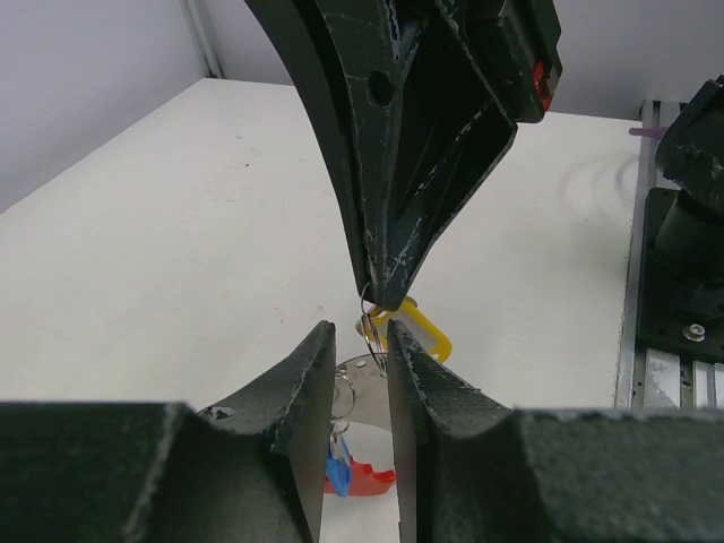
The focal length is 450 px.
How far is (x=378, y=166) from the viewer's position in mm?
132

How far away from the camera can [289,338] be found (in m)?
0.372

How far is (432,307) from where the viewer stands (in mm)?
379

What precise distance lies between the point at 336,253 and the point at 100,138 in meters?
0.477

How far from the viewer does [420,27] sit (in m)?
0.114

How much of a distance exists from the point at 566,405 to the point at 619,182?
0.910 ft

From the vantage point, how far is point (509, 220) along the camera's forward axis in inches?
17.43

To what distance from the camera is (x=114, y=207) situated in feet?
1.752

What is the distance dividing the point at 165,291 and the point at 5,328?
0.153m

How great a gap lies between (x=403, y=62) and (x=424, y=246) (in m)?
0.071

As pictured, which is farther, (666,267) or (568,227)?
(568,227)

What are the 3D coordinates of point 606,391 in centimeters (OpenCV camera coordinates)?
(17.3, 8.2, 31.1)

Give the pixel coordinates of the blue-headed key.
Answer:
(337,465)

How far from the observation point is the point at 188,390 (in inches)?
13.67

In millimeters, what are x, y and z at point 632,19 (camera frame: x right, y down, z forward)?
(324, -307, 526)

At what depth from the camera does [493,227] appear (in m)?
0.437

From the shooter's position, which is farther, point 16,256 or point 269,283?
point 16,256

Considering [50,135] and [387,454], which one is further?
[50,135]

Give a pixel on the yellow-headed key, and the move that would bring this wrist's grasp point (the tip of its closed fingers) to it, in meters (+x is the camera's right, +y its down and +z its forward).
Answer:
(422,327), offset (0.024, 0.003, 0.031)
